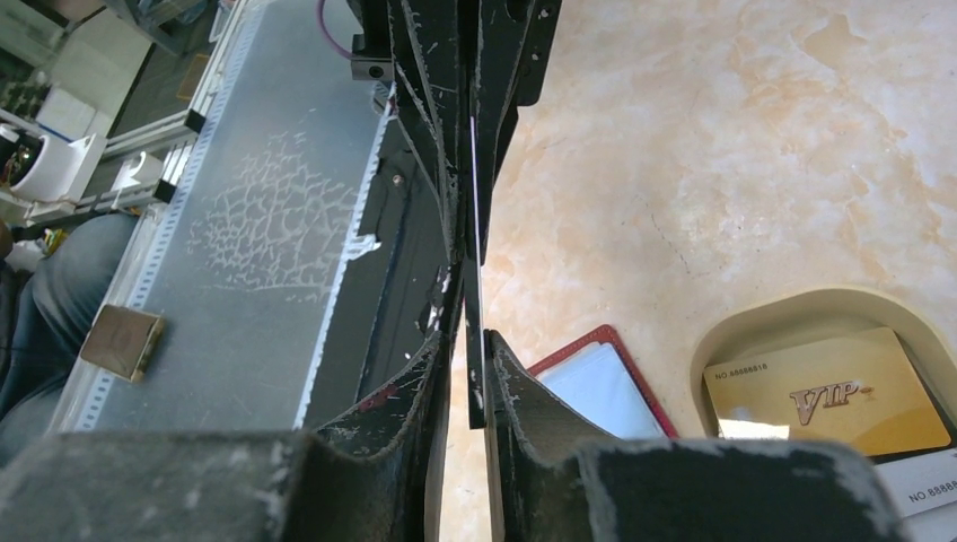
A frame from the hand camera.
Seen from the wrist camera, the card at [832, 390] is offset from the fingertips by 0.171 metres to the right.
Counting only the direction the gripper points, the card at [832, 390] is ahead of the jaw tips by 0.025 metres.
